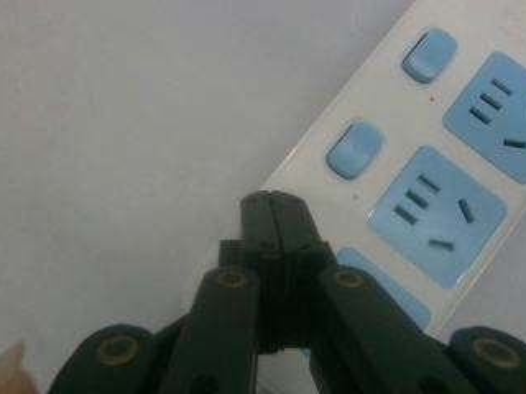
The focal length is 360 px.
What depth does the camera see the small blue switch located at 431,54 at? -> 117 mm
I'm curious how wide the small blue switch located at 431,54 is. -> 11 mm
